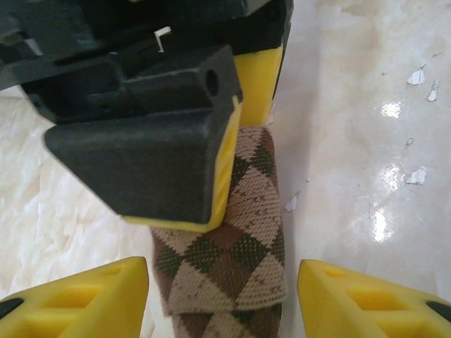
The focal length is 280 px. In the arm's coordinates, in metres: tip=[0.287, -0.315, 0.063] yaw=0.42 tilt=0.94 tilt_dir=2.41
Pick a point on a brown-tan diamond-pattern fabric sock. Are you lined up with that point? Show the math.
Brown-tan diamond-pattern fabric sock: at (246, 211)
Going straight down, the gripper lands at: (234, 273)
Gap right in the picture ≈ 0.003 m
Gap up in the picture ≈ 0.024 m
Picture right, in the arm's axes = (cos(yaw), sin(yaw)) = (cos(0.42), sin(0.42)) = (0.913, 0.408)
Picture up, in the arm's axes = (-sin(yaw), cos(yaw)) = (-0.408, 0.913)
Move = gap right · picture right + gap up · picture up = 0.003 · (0.913, 0.408) + 0.024 · (-0.408, 0.913) = (-0.007, 0.023) m
New position = tip + move = (0.287, -0.315) + (-0.007, 0.023) = (0.280, -0.292) m
Distance to move = √((-0.007)² + 0.023²) = 0.024 m
Lined up (within 0.02 m)? 0.024 ≥ 0.02, so no
